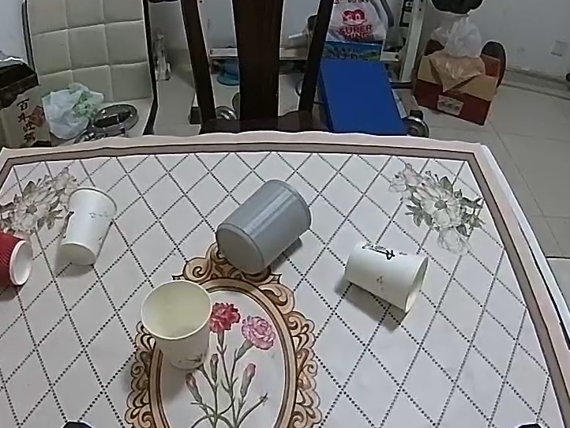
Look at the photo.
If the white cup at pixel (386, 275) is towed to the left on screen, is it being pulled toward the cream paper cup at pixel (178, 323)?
Yes
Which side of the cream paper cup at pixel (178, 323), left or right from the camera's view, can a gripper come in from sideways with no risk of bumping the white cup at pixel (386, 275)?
Left
